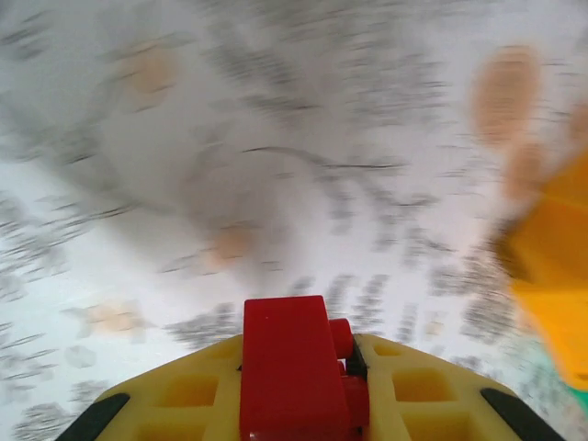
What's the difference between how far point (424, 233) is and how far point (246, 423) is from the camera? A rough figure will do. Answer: Approximately 0.10 m
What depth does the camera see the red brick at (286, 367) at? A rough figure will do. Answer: Approximately 0.07 m
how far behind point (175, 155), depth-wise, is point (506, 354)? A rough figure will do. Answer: Approximately 0.12 m
